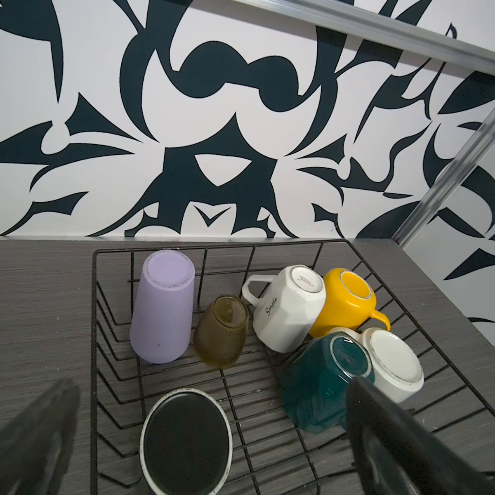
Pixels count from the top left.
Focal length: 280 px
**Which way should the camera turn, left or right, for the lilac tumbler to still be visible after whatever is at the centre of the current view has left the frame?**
left

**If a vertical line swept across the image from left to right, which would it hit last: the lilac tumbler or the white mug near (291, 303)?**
the white mug

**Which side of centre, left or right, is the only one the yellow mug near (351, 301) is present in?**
right

